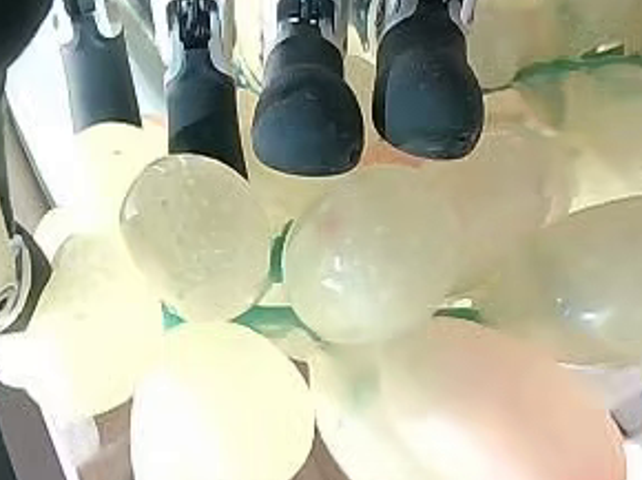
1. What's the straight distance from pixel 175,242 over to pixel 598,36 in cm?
Roughly 12.2 centimeters.
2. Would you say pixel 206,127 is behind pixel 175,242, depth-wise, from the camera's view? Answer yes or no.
Yes
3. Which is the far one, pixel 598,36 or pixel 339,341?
Pixel 598,36 is deeper.
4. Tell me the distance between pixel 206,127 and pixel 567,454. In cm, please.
It's about 8.0 centimeters.
